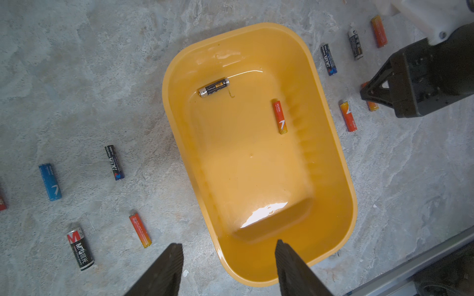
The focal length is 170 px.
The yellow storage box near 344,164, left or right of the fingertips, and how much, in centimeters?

Around 12.8 centimeters right.

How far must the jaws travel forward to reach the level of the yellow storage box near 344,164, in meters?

About 0.100 meters.

